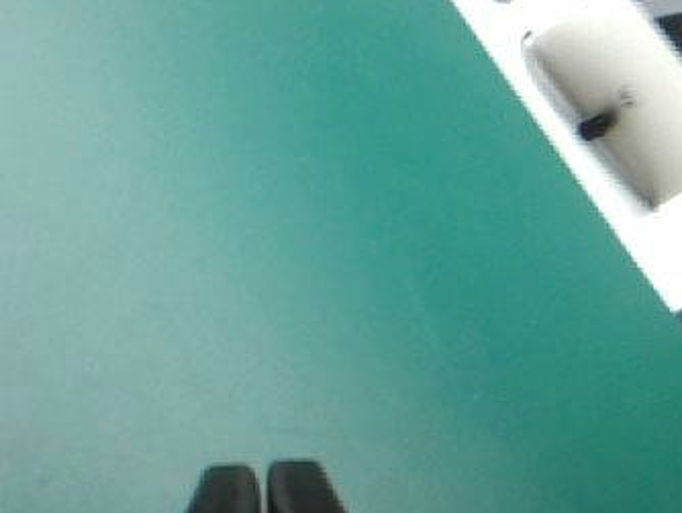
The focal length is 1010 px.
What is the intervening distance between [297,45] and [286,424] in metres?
0.294

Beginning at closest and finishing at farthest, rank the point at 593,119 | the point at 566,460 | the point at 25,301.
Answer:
the point at 25,301
the point at 566,460
the point at 593,119

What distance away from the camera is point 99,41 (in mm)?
515

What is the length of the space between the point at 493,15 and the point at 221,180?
69.2 cm

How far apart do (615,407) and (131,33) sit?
0.382 metres

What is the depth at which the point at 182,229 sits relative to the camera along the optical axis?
0.477m

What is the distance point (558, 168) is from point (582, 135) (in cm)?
28.9

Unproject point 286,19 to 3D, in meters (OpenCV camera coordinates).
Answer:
(-0.036, -0.156, 0.667)

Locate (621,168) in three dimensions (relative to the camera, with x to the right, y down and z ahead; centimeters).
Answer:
(29.6, -9.3, 111.0)

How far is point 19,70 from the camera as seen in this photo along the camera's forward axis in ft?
1.516

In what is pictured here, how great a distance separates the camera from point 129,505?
1.213ft

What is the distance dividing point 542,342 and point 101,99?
0.321 metres

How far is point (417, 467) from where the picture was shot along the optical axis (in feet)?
1.626

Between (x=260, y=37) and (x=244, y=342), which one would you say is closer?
(x=244, y=342)

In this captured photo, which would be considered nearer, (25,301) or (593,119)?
(25,301)

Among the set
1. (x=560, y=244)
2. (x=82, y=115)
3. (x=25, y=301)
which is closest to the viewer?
(x=25, y=301)

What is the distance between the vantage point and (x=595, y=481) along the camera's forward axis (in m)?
0.599

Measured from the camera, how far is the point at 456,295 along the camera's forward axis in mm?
614

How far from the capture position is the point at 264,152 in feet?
1.839

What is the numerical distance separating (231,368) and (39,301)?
0.309ft

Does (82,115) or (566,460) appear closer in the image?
(82,115)

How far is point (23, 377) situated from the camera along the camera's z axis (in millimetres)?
369

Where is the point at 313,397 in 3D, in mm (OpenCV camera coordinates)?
(-13, 66, 473)
